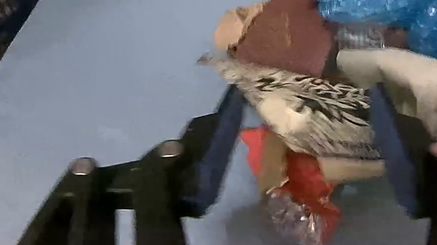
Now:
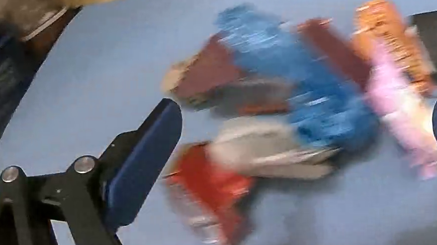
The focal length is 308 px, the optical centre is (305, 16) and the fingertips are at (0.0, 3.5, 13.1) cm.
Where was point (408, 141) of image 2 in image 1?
out of view
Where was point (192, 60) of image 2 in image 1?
[257, 9]
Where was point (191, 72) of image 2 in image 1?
[256, 25]
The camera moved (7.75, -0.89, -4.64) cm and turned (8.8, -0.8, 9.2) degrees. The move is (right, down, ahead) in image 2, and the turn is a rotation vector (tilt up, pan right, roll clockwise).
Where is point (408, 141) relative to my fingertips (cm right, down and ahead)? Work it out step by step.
Same point in image 1: out of view, so can't triangulate
Depth by eye ~ 18.3 cm
Right of the camera ~ 6.8 cm
Down from the camera ~ 8.3 cm
From the fingertips = (right, down, depth) - fingertips = (6.8, 8.3, 18.3) - (0.0, 3.5, 13.1) = (6.8, 4.8, 5.2) cm
Between the fingers? no
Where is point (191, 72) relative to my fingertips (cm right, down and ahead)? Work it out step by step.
Same point in image 1: (256, 25)
Lens distortion: too large to triangulate
Depth by eye ~ 24.7 cm
Right of the camera ~ -9.7 cm
Down from the camera ~ 4.8 cm
From the fingertips = (right, down, depth) - fingertips = (-9.7, 4.8, 24.7) - (0.0, 3.5, 13.1) = (-9.7, 1.3, 11.6) cm
Between the fingers? no
